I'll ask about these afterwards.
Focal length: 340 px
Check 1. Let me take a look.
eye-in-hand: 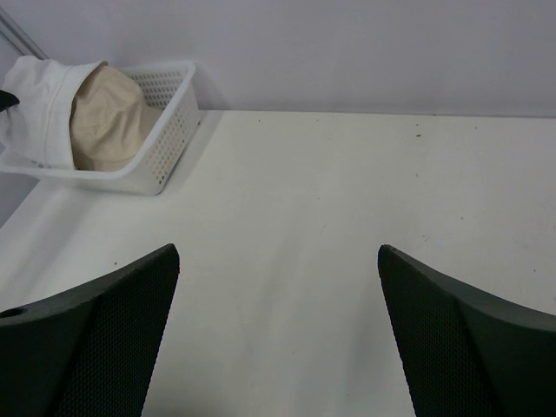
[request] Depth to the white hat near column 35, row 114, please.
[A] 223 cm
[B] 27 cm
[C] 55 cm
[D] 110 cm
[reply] [C] 55 cm
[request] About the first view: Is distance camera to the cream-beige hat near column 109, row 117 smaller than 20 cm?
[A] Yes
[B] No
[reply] [B] No
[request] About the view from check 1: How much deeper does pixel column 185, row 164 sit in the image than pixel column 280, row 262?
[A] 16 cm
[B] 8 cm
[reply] [A] 16 cm
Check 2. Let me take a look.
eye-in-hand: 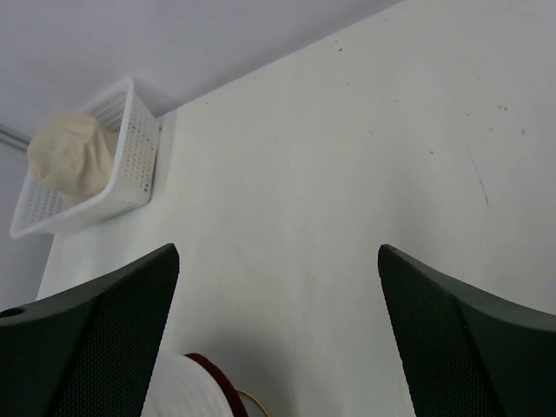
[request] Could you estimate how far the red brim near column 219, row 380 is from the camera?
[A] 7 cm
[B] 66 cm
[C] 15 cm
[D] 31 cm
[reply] [D] 31 cm
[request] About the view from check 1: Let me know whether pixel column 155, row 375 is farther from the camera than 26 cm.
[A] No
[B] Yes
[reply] [B] Yes
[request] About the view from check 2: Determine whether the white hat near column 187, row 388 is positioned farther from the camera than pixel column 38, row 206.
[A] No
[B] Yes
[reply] [A] No
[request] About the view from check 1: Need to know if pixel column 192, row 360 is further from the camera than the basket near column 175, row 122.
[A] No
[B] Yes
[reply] [A] No
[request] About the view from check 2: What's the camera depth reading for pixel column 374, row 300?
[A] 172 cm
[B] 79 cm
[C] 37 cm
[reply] [C] 37 cm
